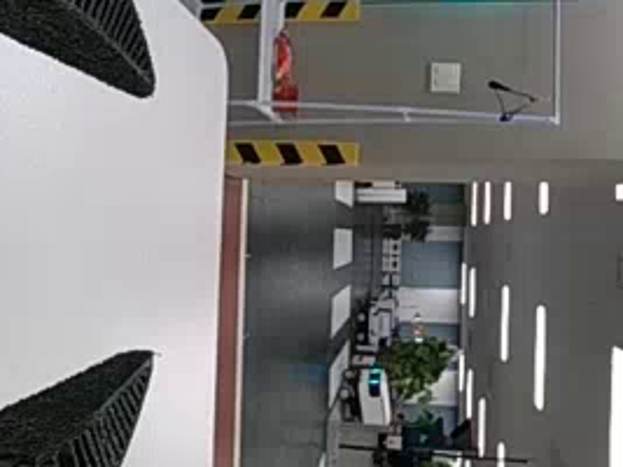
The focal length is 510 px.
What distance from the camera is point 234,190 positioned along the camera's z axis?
121.08 inches

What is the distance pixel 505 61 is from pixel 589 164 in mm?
573

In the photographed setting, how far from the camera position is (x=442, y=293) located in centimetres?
1179.4

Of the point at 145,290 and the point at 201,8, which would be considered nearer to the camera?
the point at 145,290

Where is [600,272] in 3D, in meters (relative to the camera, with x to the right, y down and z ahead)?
(2.577, 0.345, 4.282)

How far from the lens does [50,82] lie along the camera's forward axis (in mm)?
360

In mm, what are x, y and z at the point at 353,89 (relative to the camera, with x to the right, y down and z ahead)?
(188, -627, 2184)

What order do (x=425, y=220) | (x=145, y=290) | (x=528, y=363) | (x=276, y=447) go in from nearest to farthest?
(x=145, y=290) < (x=276, y=447) < (x=528, y=363) < (x=425, y=220)

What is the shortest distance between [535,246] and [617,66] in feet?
16.85

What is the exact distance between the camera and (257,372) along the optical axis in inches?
144.68

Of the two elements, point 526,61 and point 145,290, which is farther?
point 526,61

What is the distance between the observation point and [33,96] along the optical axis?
346 mm

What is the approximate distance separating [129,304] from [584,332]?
5.13 m

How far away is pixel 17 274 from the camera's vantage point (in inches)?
13.31

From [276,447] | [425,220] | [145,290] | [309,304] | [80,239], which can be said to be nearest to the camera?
[80,239]

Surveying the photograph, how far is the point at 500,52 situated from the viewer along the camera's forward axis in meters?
2.05

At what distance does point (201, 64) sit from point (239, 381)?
114.78 inches

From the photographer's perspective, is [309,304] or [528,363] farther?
[528,363]

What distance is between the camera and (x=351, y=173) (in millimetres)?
2644

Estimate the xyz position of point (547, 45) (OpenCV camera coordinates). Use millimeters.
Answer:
(987, -787, 2010)

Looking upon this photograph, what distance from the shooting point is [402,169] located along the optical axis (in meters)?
2.39

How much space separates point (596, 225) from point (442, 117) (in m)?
3.13

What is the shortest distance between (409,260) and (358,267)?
7.637ft
